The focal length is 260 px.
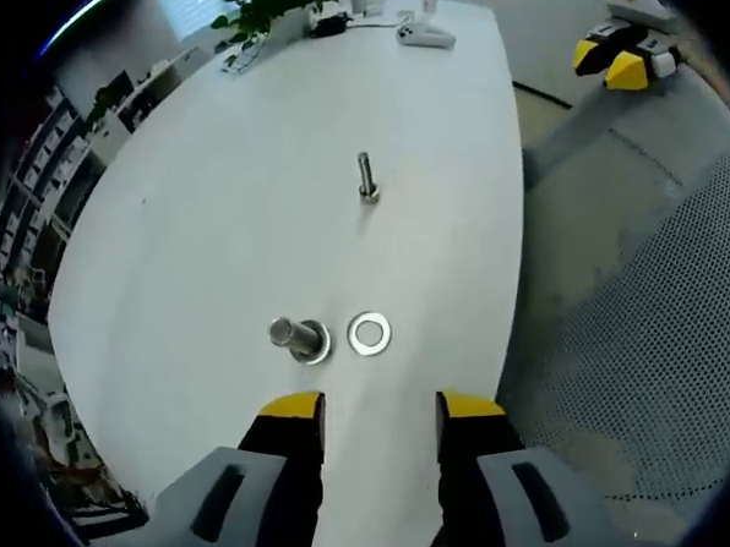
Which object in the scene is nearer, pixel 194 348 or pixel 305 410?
pixel 305 410

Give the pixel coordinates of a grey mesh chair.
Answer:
[653,349]

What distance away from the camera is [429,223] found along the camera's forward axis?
0.245 m

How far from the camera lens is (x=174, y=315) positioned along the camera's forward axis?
0.811 feet

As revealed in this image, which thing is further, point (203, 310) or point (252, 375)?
point (203, 310)

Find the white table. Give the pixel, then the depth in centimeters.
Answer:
(276, 165), 30.6 centimeters

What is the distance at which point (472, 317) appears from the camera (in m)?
0.207

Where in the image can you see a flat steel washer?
(369,333)

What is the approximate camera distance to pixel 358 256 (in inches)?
9.50

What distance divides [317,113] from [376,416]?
0.404 meters

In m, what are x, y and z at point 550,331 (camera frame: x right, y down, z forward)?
(0.163, 0.050, 0.183)

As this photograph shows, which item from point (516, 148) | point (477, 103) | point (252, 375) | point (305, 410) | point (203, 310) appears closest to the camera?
point (305, 410)

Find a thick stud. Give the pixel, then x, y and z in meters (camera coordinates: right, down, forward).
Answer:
(299, 338), at (-0.046, 0.045, 0.175)

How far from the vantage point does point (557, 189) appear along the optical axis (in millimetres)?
234

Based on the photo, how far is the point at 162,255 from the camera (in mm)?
285

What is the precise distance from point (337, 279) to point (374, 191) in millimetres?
95

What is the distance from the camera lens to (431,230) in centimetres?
24.1

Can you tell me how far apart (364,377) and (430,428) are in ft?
0.232

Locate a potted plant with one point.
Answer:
(268,5)

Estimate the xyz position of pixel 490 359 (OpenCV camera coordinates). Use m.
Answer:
(0.105, 0.072, 0.192)

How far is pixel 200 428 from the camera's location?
7.71 inches

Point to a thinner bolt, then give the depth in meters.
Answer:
(369, 175), 0.227 meters

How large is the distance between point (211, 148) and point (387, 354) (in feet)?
1.425
